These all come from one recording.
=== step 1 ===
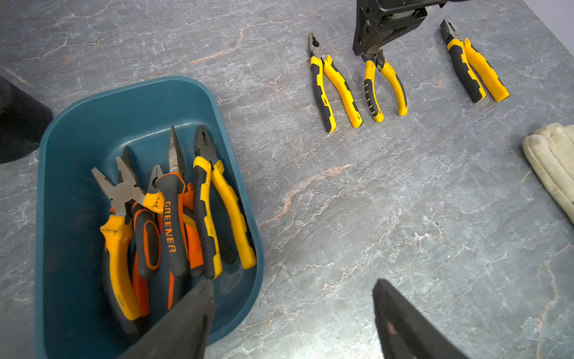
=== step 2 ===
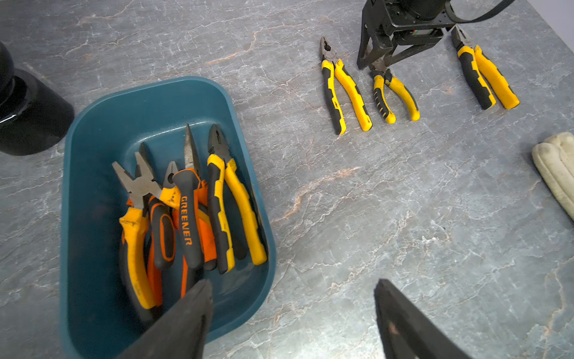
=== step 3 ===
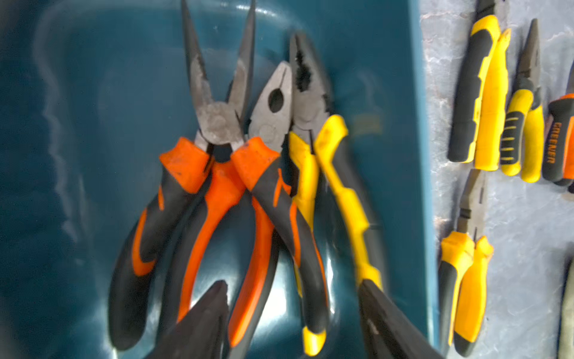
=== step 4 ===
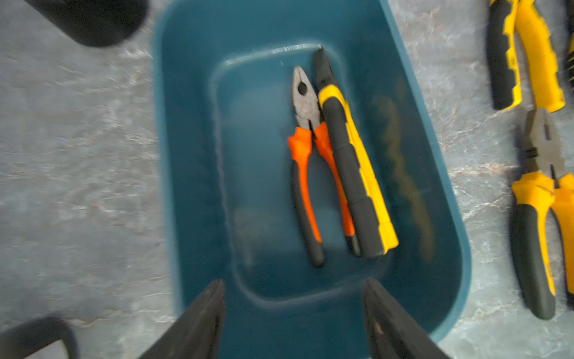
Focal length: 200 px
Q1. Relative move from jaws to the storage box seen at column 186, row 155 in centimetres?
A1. 7.4 left, 3.6 up, 7.3 forward

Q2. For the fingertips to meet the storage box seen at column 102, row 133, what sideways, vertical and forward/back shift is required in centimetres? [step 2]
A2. 21.1 left, 2.6 up, 16.1 forward

